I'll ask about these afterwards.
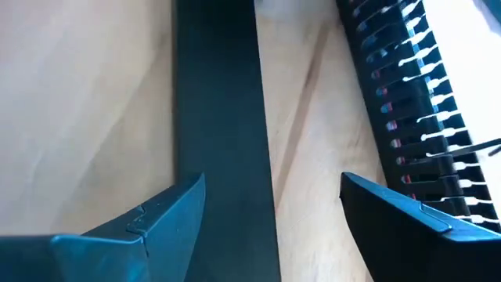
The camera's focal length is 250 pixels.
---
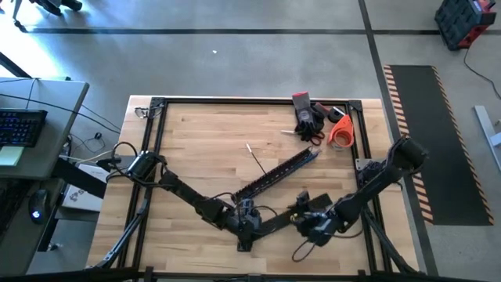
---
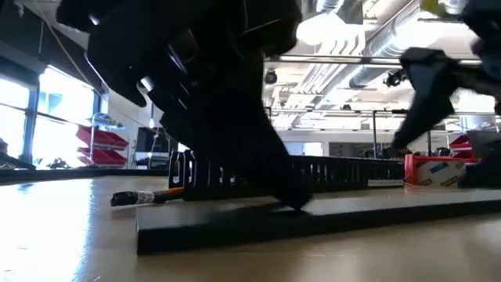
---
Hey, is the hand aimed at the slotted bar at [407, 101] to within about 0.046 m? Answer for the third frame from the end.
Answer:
no
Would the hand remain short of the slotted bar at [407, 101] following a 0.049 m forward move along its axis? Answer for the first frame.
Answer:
yes
